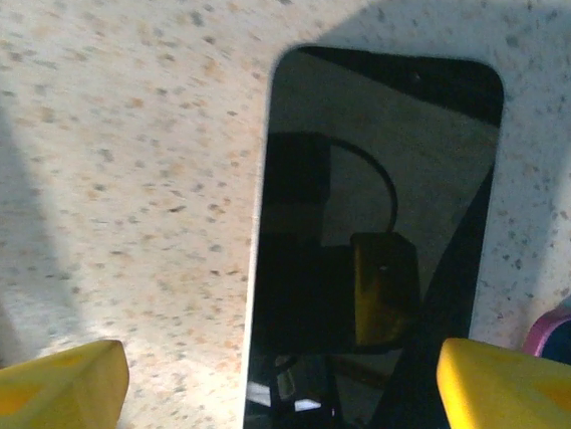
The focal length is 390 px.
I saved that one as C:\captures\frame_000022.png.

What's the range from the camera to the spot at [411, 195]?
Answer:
0.129 m
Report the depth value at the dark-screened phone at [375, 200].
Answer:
0.128 m
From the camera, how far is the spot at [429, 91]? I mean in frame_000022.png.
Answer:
0.125 m
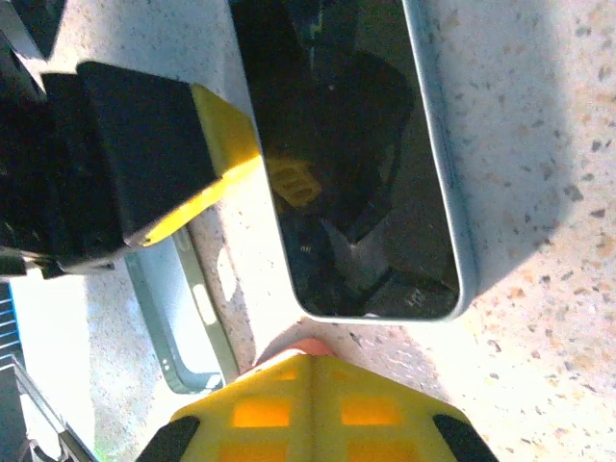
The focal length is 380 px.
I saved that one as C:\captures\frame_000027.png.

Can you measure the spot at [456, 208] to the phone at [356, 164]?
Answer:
0.035 m
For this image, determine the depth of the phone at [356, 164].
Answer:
0.128 m
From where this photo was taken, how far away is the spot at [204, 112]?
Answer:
0.132 m
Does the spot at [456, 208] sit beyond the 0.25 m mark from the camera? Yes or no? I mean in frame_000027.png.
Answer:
no
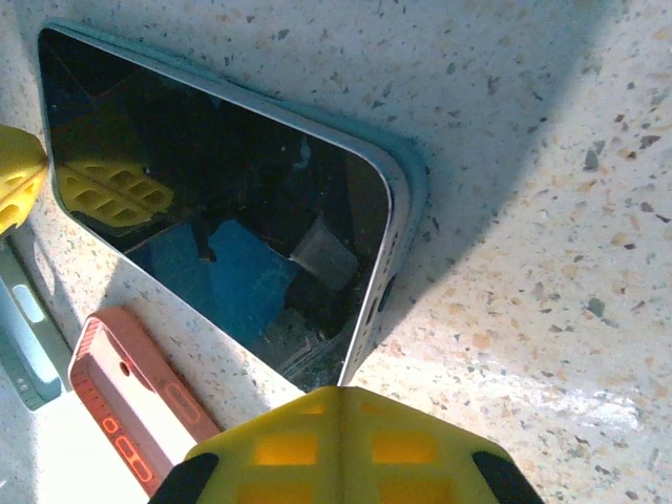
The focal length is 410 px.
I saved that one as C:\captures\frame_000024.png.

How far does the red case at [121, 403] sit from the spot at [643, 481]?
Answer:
0.214 m
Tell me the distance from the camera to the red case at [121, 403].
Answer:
0.207 m
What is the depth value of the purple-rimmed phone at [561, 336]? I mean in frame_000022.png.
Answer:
0.124 m
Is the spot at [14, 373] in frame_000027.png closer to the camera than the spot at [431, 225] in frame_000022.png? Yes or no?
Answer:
no
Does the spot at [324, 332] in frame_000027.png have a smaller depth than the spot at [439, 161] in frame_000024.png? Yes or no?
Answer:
no
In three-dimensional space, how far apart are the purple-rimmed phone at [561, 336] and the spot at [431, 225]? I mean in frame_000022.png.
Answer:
0.052 m
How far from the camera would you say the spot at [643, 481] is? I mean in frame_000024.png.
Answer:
0.094 m
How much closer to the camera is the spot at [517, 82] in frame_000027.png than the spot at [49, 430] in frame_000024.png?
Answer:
0.169 m
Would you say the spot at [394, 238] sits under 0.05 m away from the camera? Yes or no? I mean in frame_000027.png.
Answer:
no
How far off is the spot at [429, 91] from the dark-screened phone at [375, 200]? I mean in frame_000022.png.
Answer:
0.038 m
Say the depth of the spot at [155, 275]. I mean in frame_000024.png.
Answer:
0.143 m
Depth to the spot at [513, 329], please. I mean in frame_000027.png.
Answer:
0.116 m
